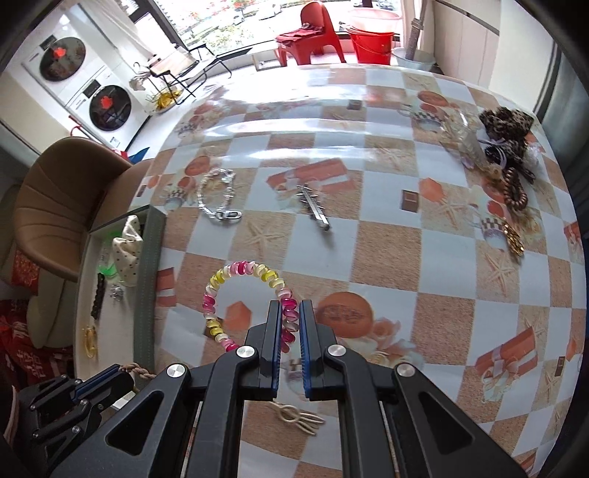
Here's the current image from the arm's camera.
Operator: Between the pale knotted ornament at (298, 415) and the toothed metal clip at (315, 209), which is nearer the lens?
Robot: the pale knotted ornament
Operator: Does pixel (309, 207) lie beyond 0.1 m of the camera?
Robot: yep
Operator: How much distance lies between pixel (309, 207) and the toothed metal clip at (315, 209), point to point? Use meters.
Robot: 0.012 m
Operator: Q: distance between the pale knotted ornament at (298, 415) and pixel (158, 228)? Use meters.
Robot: 0.290 m
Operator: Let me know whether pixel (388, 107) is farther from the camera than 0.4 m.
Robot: nope
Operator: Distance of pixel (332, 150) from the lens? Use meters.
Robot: 0.260 m
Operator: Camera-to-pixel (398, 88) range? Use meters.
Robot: 0.265 m
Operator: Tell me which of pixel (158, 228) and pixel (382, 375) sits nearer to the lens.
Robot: pixel (382, 375)
